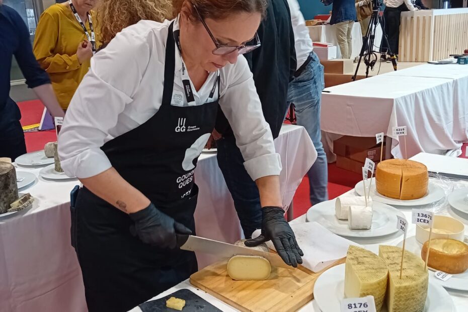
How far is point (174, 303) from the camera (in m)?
0.962
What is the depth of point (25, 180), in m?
1.752
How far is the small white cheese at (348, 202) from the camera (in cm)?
135.8
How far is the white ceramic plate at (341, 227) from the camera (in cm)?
133.1
